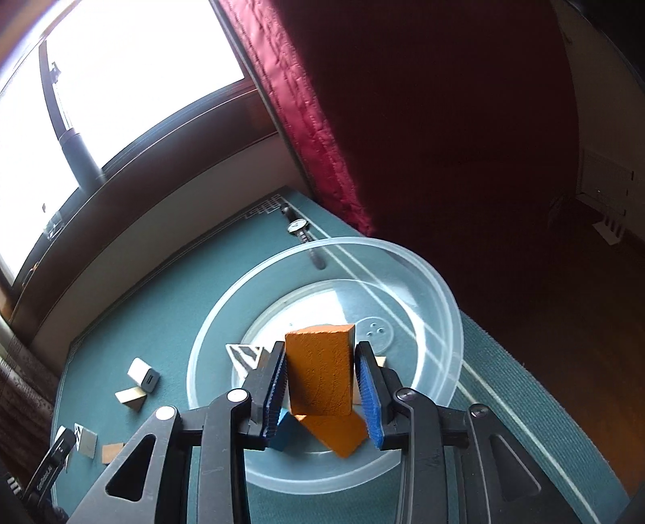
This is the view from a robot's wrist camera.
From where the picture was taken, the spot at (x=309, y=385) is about 104 mm away.
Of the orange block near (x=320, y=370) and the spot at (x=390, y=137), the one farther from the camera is the spot at (x=390, y=137).
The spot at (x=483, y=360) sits 150 mm from the camera.
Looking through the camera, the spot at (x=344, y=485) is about 100 mm away.
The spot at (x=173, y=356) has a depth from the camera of 260 mm.
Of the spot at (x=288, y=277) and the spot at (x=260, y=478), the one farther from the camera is the spot at (x=288, y=277).
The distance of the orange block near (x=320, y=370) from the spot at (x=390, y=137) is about 282 mm.
